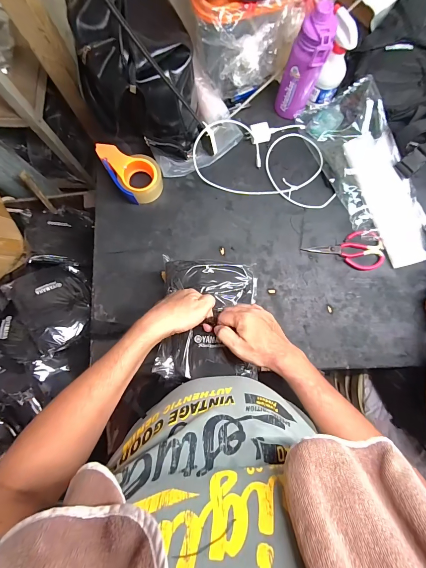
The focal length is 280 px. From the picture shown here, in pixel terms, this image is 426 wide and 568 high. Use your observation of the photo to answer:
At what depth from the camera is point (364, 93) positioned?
0.670 m

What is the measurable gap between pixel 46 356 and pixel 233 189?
0.614m

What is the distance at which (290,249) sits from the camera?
682 mm

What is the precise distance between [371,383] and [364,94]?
767 mm

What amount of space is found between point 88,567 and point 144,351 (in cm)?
26.3

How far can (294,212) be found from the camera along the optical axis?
69.1cm

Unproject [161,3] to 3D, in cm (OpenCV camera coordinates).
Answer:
(-10.0, -55.0, 53.9)

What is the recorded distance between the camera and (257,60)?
22.99 inches

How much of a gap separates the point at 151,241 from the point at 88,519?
0.559 meters

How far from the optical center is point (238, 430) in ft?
0.958

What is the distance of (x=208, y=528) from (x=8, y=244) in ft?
2.516

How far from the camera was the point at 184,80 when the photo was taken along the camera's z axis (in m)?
0.567

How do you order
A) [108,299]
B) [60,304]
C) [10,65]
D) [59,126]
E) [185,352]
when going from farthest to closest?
[59,126] > [10,65] > [60,304] > [108,299] > [185,352]

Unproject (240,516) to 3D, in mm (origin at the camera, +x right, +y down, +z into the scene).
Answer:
(20, 173, 209)

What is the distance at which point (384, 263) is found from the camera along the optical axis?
2.204ft

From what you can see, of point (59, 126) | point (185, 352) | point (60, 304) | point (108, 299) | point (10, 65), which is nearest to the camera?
point (185, 352)

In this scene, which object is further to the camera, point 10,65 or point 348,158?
point 10,65

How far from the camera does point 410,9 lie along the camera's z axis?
68.9cm

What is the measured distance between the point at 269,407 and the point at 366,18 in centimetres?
96.3

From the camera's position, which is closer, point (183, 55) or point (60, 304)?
point (183, 55)

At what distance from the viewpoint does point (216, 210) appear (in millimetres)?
689

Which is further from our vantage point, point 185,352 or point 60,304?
point 60,304

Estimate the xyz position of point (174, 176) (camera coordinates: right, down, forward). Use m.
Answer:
(-0.097, -0.269, 0.691)
